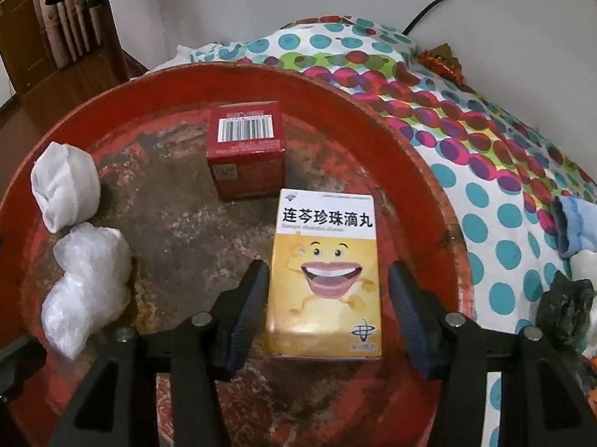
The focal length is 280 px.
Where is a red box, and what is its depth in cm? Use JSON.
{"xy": [247, 151], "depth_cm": 14.2}
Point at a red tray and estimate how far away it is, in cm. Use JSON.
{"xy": [427, 196], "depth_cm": 15.2}
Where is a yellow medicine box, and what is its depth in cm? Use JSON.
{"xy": [326, 275], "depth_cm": 12.2}
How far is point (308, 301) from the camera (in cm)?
11.4
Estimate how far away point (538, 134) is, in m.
0.28
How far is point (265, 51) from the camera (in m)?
0.28
